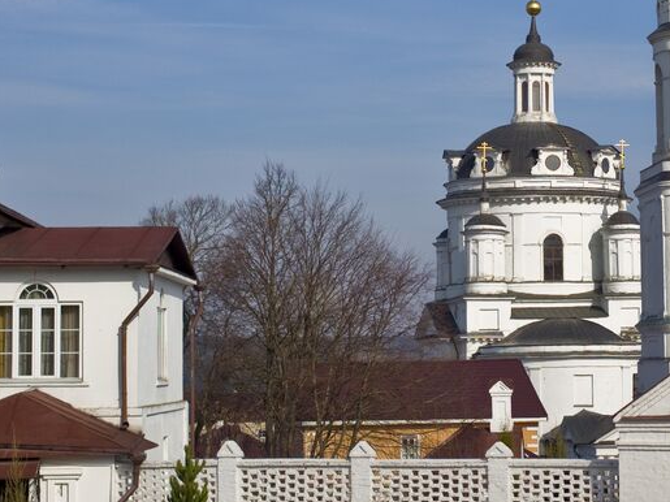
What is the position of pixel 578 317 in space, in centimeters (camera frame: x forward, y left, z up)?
(7923, -1105, -306)

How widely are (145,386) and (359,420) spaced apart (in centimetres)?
2270

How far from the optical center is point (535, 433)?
6756 cm

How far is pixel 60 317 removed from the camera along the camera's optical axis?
27.1 m

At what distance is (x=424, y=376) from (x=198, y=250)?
10364mm

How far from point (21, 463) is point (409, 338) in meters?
45.0

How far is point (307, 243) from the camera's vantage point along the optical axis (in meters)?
50.8

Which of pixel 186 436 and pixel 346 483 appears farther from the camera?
pixel 186 436

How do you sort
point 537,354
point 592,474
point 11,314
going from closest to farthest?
1. point 592,474
2. point 11,314
3. point 537,354

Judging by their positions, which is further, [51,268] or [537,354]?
[537,354]

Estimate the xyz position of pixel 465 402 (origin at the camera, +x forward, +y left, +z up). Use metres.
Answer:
(65.33, -4.85, -5.65)

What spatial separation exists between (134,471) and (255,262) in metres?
24.7

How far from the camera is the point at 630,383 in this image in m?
73.7

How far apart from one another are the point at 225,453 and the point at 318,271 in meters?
25.8

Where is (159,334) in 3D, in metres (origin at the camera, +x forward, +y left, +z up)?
(28.61, 2.78, -1.34)

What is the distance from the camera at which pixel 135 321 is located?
27.1 m

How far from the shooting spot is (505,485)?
913 inches

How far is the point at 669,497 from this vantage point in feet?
72.9

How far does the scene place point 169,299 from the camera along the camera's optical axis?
96.0 feet

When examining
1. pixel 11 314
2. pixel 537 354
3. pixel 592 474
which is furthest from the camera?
pixel 537 354

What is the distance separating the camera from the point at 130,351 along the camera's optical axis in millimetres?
26988

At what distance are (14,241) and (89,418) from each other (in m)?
3.14

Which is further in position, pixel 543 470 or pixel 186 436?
pixel 186 436
